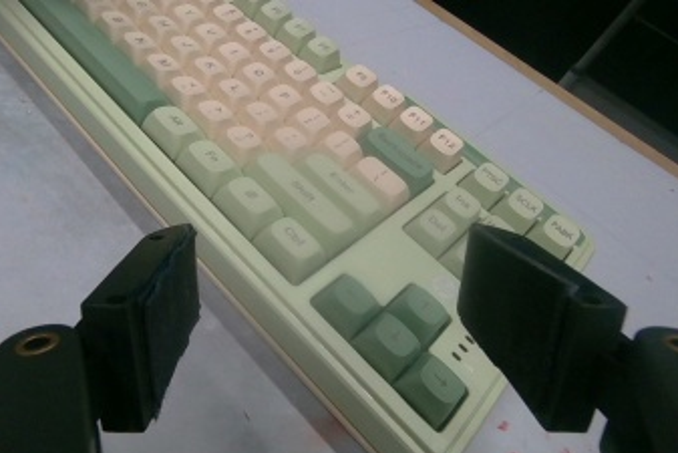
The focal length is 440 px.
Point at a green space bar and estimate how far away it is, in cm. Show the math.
Position in the image: (109, 67)
Edge pixels: (82, 66), (108, 40)
Apparent span = sqrt((108 - 82)^2 + (66 - 40)^2) = 37 px
Physical span: about 1.7 cm
Distance from the camera = focal length * physical span / apparent span = 440 * 1.7 / 37 = 20.2 cm
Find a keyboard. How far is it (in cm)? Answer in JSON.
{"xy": [270, 147], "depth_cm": 18.9}
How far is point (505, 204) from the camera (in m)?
0.197
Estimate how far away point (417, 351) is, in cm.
14.4
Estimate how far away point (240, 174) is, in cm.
17.3
